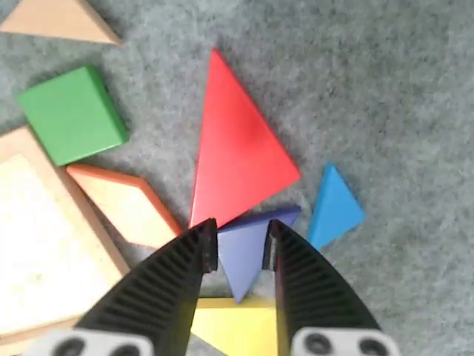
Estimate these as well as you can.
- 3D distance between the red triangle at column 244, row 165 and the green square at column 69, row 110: 81 millimetres
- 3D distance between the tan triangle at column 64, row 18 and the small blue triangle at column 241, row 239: 127 millimetres
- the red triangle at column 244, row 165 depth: 160 millimetres
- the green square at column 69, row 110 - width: 38 millimetres
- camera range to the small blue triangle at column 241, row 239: 177 millimetres
